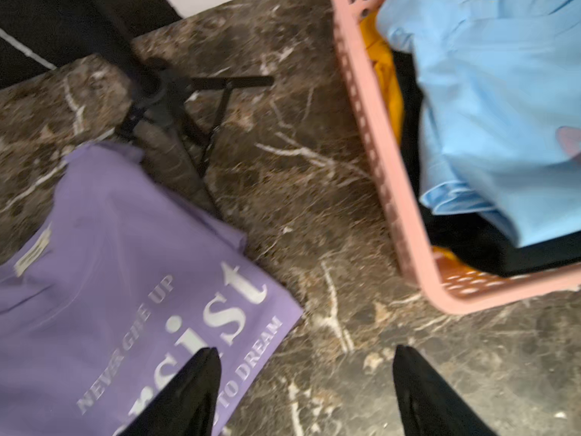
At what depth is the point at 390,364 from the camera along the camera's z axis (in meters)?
0.20

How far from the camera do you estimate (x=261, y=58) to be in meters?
0.27

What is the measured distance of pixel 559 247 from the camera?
5.09 inches

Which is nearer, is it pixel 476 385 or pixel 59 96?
pixel 476 385

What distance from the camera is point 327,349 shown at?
210mm

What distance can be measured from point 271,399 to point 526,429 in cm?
19.2

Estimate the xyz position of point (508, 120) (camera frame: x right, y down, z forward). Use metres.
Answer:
(0.154, -0.065, 0.170)

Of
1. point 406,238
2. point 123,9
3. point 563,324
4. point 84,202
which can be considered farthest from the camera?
point 123,9

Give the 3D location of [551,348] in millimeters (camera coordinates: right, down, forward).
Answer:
(203, 94, 187)

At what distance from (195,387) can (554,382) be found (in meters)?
0.26

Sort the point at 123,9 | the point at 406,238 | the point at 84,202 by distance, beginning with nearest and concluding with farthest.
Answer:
the point at 406,238 → the point at 84,202 → the point at 123,9

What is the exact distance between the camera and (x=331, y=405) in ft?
0.66

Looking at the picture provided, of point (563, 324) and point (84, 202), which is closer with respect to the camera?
point (563, 324)

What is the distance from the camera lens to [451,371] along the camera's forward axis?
0.19 metres

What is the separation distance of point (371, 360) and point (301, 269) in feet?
0.29

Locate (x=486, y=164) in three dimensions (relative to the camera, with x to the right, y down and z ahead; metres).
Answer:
(0.130, -0.034, 0.160)

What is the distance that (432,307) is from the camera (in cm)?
20.3

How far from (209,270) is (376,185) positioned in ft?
0.51

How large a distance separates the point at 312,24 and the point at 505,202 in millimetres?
248

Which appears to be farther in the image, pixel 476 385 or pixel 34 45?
pixel 34 45

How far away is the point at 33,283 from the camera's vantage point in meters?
0.25

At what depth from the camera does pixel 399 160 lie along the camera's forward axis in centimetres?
14.1

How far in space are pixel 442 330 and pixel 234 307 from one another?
0.17 metres
